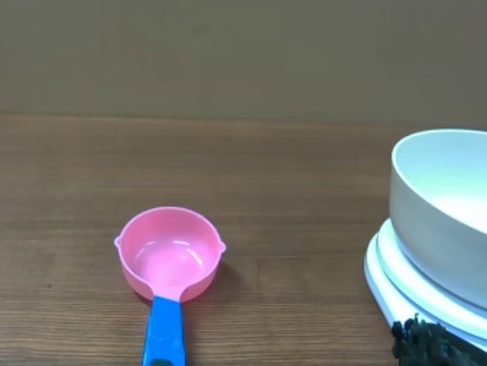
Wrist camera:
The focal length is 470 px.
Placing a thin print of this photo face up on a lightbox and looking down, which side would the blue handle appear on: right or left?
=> left
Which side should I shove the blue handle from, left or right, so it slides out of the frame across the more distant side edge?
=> left
